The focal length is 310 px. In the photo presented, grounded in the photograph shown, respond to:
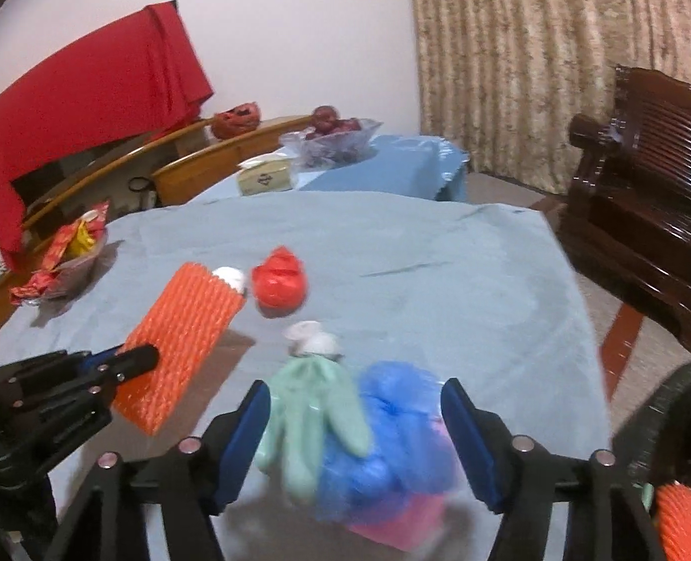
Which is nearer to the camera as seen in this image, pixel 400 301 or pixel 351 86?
pixel 400 301

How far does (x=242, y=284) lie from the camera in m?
0.321

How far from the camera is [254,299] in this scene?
33.3 centimetres

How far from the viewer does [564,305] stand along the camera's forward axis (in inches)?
8.79

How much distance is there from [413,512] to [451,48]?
2.556 meters

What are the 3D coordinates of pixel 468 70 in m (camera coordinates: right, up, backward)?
(0.864, 1.539, -1.707)

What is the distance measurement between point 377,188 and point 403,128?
2036 millimetres

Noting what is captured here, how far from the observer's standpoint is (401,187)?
0.556 metres

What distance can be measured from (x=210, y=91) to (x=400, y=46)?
1596 millimetres

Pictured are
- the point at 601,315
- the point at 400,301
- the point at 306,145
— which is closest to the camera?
the point at 400,301

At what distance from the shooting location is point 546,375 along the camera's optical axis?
0.590ft

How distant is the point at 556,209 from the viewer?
1489mm

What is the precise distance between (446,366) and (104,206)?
0.741m

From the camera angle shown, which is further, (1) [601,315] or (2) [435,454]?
(1) [601,315]

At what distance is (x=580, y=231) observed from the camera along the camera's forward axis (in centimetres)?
93.4

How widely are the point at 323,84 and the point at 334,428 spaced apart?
209.0cm

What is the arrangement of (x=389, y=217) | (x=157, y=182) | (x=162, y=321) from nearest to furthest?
(x=162, y=321) → (x=389, y=217) → (x=157, y=182)

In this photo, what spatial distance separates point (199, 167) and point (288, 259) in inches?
45.09

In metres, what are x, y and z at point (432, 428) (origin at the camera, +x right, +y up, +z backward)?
(0.044, -0.074, -0.137)

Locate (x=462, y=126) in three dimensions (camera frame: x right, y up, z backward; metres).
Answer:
(0.877, 1.195, -2.022)

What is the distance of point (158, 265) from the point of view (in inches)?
18.04

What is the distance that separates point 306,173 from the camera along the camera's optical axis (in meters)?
0.715

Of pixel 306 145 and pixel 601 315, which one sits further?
pixel 601 315
